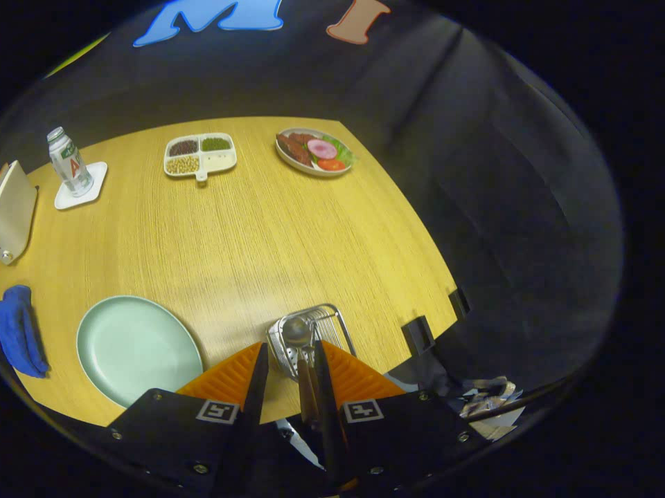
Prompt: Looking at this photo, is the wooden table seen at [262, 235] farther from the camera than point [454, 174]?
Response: no

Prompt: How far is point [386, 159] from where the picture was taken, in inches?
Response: 27.8 inches

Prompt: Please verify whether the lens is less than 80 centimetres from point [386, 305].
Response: yes

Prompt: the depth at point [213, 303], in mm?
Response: 278 millimetres

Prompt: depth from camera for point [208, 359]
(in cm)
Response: 23.5 centimetres

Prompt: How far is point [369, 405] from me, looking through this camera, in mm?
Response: 66 millimetres

